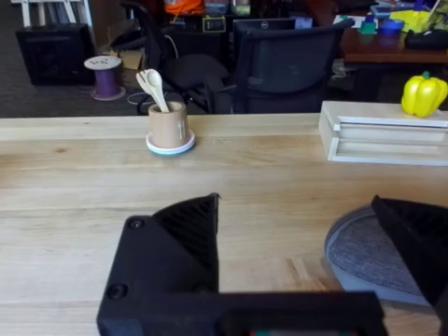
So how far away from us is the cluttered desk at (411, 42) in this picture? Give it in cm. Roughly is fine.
133 centimetres
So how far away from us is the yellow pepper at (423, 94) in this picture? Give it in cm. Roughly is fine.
51 centimetres
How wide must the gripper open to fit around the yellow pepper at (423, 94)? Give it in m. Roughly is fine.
0.06 metres
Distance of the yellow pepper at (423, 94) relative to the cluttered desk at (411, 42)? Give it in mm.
1012 millimetres
